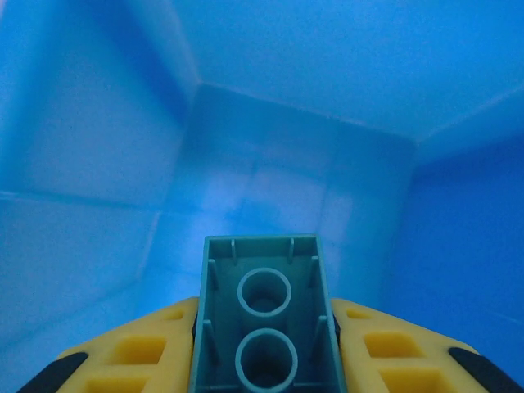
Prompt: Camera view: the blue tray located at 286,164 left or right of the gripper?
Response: The answer is right.

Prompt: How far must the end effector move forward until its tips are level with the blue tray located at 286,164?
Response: Estimated 9.3 cm.

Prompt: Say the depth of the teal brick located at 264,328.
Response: 7.9 cm or so.

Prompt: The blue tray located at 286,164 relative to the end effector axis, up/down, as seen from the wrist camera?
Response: Nudge it 1.3 cm up.

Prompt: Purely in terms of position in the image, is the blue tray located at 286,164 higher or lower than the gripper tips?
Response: The blue tray located at 286,164 is higher in the image.

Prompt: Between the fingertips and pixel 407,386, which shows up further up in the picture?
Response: In the picture, the fingertips appear further up.

